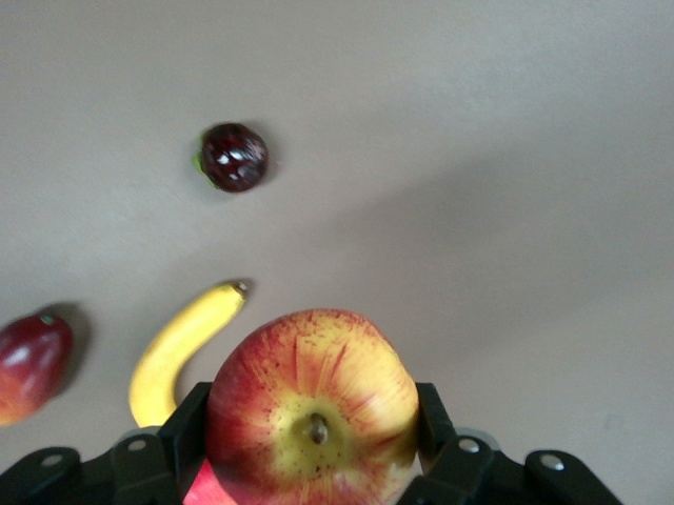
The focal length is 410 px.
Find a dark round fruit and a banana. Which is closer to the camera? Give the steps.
Dark round fruit: at (233, 156), depth ≈ 34.0 cm
Banana: at (179, 348), depth ≈ 38.9 cm
Comparison: 34.0 < 38.9
Answer: dark round fruit
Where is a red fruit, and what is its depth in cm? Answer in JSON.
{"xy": [33, 364], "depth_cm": 36.2}
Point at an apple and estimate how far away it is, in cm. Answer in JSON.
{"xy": [314, 413], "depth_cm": 12.3}
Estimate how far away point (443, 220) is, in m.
0.425
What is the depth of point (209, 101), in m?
0.376
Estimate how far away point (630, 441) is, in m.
0.514
